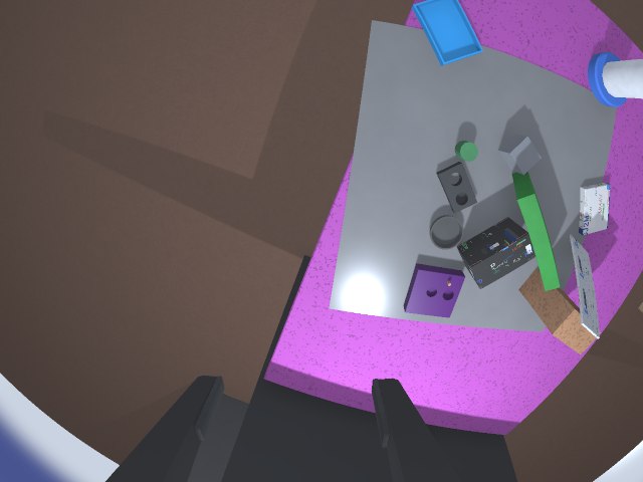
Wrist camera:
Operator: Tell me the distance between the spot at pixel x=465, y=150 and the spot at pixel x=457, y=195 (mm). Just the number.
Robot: 71
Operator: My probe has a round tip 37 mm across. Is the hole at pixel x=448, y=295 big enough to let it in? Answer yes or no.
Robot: no
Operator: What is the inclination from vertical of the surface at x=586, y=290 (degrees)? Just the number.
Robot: 33
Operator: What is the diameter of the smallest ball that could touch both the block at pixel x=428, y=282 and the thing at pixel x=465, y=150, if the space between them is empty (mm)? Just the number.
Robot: 167
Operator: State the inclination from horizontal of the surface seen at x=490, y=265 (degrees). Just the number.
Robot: 0
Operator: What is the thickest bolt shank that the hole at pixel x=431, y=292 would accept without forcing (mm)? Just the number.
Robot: 17
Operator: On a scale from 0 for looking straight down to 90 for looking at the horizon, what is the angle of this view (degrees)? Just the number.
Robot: 23
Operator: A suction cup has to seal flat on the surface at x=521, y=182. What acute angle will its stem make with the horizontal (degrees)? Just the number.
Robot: 0
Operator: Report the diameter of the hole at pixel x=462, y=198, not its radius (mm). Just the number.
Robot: 19
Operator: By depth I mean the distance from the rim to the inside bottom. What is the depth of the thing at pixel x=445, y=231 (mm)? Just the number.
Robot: 11
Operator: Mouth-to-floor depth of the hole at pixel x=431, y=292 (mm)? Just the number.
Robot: 8
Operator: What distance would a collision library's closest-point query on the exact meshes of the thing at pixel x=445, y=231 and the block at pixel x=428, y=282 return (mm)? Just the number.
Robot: 35
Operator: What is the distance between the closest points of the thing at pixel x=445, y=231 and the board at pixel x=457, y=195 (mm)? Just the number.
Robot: 5
